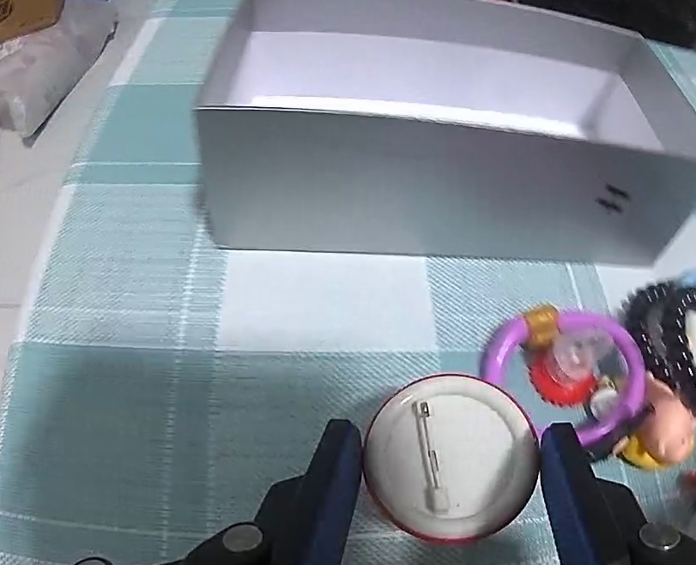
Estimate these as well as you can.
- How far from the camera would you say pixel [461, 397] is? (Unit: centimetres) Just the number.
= 12.3
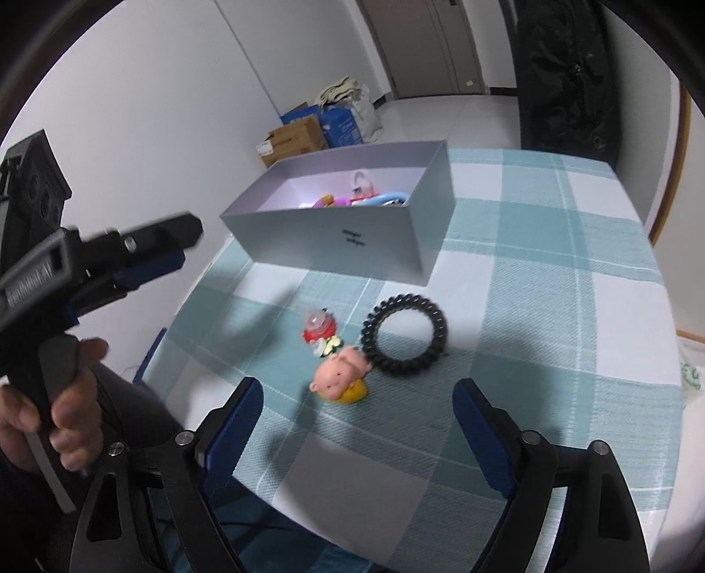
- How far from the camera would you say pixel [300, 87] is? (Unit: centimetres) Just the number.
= 116.2
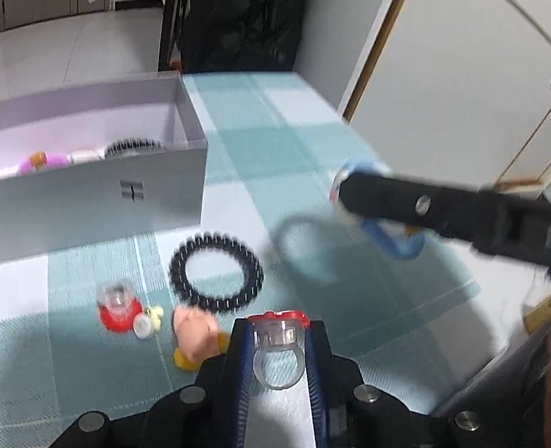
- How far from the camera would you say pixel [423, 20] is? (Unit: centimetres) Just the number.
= 38.3
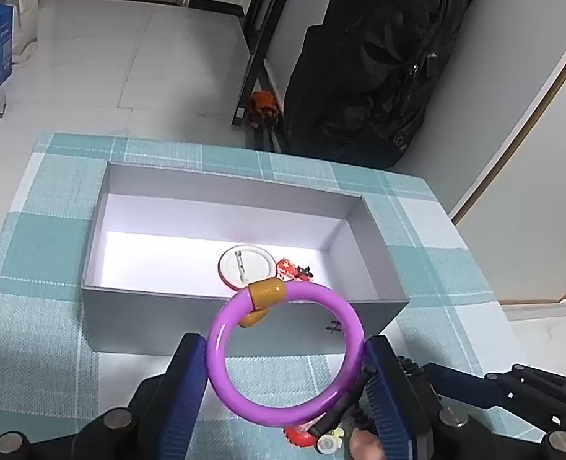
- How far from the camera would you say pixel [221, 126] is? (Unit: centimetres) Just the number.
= 120.1
